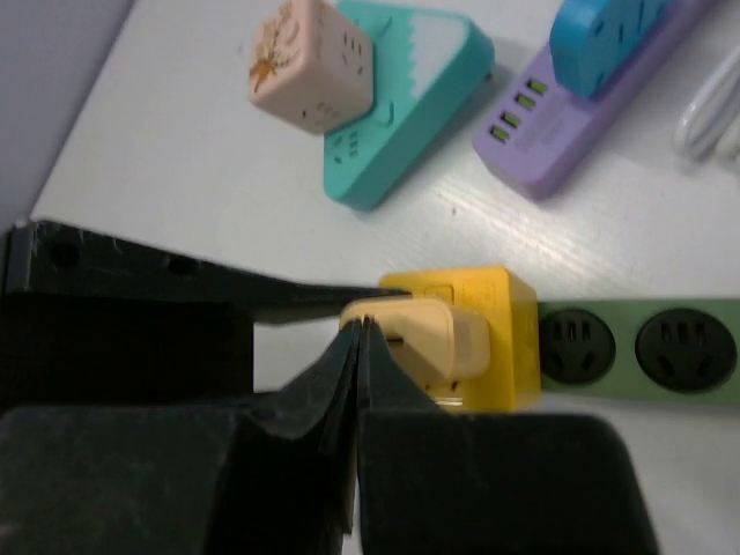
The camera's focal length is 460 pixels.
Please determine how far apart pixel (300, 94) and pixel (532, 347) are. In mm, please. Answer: My estimate is 189 millimetres.
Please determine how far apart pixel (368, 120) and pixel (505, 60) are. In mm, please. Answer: My estimate is 96 millimetres.
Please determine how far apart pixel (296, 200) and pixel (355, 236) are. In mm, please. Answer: My estimate is 66 millimetres.
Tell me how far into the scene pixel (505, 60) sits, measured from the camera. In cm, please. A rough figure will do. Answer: Approximately 29 centimetres.
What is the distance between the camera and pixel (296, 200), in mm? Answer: Depth: 356 millimetres.
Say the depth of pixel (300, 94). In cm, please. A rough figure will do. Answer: About 26 centimetres from the camera.
